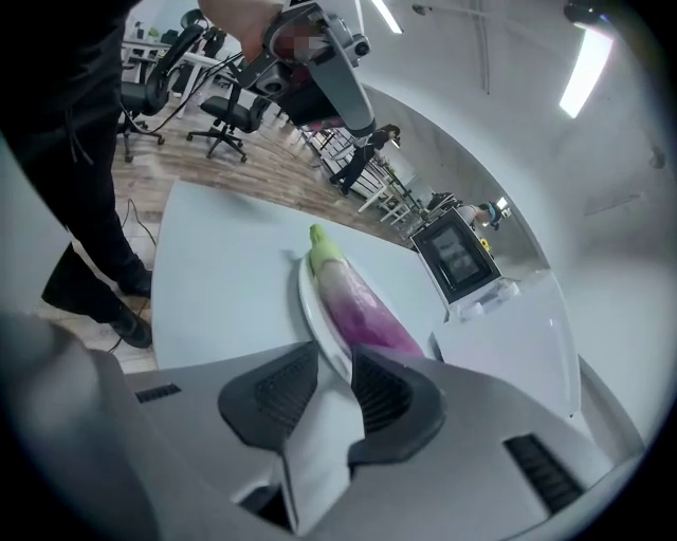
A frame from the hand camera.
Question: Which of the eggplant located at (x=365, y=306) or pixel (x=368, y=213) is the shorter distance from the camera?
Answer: The eggplant located at (x=365, y=306).

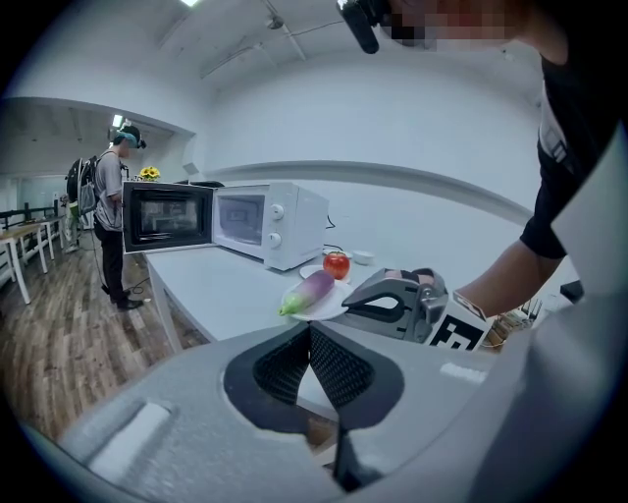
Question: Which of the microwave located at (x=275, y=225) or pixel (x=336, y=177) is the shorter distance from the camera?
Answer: The microwave located at (x=275, y=225).

